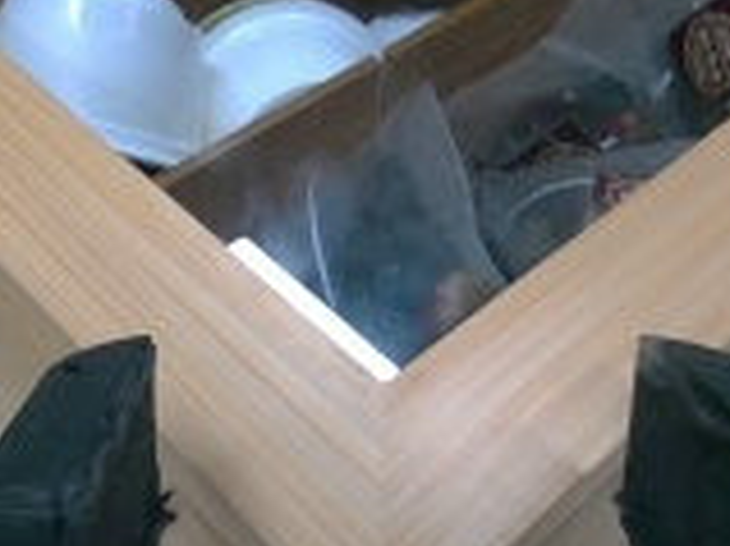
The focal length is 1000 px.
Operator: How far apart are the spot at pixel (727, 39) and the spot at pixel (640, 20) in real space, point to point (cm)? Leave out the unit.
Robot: 2
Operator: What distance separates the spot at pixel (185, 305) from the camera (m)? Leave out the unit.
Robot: 0.12
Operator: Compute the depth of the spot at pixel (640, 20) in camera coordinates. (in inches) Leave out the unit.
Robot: 8
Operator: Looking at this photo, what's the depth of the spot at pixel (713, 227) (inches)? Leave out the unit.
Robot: 5
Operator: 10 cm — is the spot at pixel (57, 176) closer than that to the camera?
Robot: Nope
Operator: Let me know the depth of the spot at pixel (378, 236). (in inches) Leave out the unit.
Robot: 7
